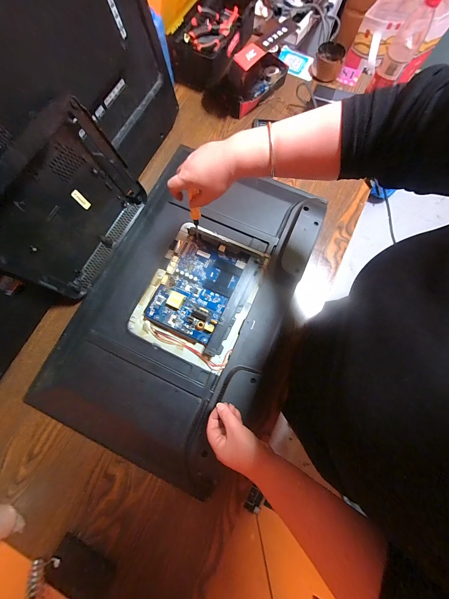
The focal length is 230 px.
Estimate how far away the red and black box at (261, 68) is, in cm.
60.5
